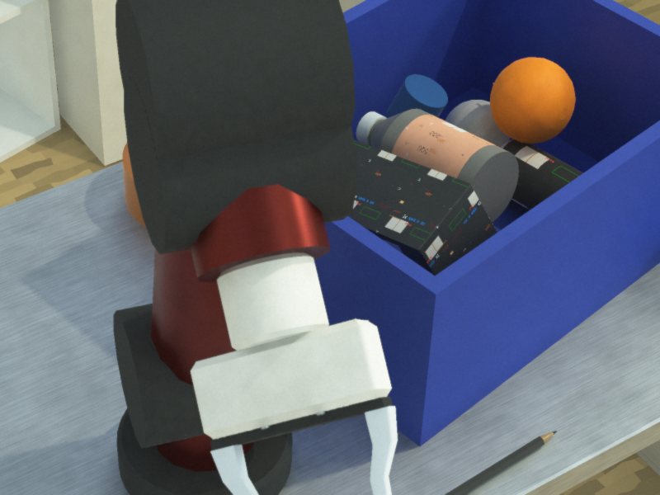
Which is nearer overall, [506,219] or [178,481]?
[178,481]

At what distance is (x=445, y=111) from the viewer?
1654mm

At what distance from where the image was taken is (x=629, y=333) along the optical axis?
1438 mm

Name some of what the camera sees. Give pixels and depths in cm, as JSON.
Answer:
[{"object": "bottle", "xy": [445, 153], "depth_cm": 139.4}]

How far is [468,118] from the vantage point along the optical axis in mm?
1553

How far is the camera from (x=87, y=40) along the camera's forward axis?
2.815m

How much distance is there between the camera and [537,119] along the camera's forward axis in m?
1.489

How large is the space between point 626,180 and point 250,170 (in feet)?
1.706

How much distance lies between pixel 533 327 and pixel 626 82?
283 mm

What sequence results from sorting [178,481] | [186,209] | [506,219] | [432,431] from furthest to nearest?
[506,219] → [432,431] → [178,481] → [186,209]

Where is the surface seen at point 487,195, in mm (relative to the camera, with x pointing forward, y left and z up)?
(1399, -132, 43)

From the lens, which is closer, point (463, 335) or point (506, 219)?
point (463, 335)

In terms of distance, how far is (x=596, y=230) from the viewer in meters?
1.370

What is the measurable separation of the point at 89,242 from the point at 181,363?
36.3 cm

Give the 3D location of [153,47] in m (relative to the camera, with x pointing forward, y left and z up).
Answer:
(0.889, 0.094, 0.106)

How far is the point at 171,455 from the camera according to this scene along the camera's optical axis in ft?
4.149

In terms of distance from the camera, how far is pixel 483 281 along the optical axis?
1267 millimetres

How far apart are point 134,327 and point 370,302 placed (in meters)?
0.196
